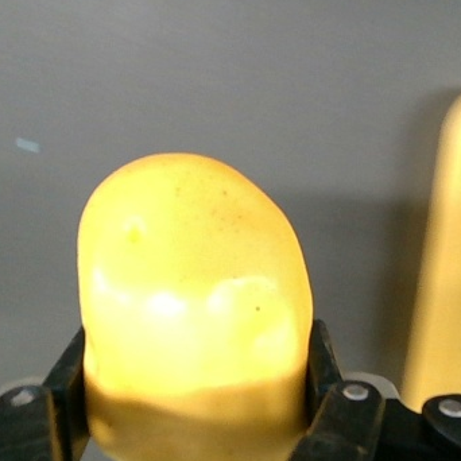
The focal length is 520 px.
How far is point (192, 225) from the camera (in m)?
0.128
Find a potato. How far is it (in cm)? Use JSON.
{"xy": [190, 260], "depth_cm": 12.3}
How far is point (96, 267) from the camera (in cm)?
12.5
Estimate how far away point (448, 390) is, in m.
0.360
